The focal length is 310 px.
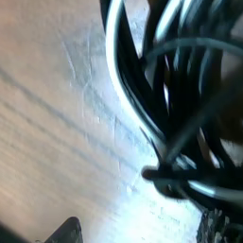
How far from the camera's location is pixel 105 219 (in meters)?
0.176

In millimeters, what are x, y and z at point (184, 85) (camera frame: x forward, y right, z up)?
(100, 21, 12)

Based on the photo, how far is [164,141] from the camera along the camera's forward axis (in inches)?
4.03

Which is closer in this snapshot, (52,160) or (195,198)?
(195,198)

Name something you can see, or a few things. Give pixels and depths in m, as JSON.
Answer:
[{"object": "coil", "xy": [212, 107], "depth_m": 0.100}]

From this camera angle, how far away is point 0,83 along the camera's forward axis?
16.5 centimetres

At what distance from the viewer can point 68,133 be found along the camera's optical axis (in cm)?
15.8

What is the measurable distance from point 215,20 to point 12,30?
9.5 cm

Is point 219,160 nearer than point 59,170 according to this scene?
Yes

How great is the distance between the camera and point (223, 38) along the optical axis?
9.3 cm

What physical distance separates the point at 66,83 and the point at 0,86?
4.5 cm

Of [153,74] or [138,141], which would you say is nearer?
[153,74]

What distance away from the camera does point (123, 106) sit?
0.135 m

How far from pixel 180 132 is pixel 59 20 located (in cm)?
7.1

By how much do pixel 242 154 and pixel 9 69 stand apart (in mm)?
117

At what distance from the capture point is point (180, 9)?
94 millimetres

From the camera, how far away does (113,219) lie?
6.79 inches

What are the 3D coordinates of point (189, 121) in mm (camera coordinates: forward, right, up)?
(100, 22, 0)
